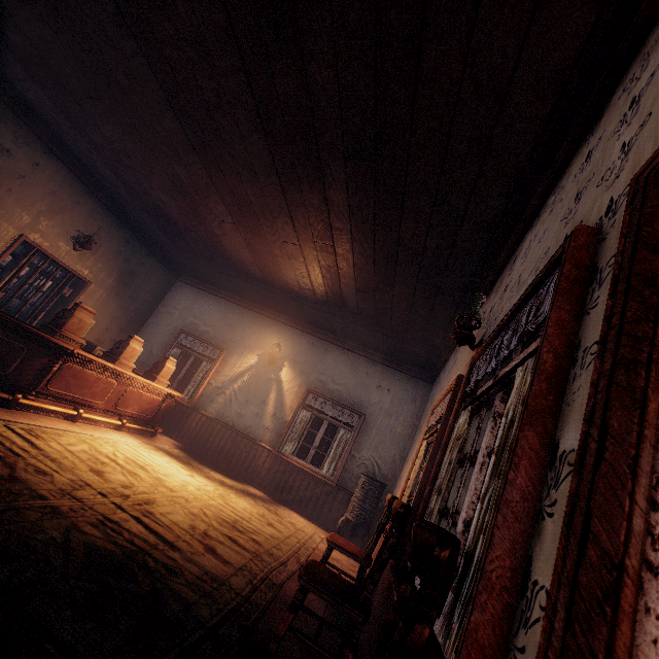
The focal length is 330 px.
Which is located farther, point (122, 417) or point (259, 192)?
point (122, 417)

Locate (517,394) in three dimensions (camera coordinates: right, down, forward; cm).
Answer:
(76, 26, 133)

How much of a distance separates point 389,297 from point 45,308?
7.12 m

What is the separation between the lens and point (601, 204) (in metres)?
1.38

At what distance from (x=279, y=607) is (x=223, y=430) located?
542 centimetres

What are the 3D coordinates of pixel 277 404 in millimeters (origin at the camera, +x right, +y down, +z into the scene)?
(-1261, 1811, 7992)

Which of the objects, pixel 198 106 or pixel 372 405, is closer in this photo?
pixel 198 106

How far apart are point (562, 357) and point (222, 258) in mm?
7222

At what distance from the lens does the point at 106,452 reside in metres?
4.32

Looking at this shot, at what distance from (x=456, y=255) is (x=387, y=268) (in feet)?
3.59

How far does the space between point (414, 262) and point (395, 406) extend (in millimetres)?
4222

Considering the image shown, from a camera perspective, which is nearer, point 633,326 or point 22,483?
point 633,326

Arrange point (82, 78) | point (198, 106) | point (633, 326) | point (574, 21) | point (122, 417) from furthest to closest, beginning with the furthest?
point (122, 417) > point (82, 78) > point (198, 106) > point (574, 21) > point (633, 326)

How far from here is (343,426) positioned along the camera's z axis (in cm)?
754

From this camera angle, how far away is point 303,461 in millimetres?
7328

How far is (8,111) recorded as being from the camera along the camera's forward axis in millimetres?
5359

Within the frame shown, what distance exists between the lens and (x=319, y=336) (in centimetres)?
851

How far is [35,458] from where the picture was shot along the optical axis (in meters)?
3.12

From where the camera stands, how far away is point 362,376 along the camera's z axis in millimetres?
8023

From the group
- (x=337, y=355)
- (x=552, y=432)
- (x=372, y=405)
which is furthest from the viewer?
(x=337, y=355)

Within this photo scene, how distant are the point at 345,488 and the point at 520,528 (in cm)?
677

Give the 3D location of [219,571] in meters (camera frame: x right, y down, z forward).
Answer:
(-0.94, 2.08, 2.83)

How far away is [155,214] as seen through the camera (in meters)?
6.91
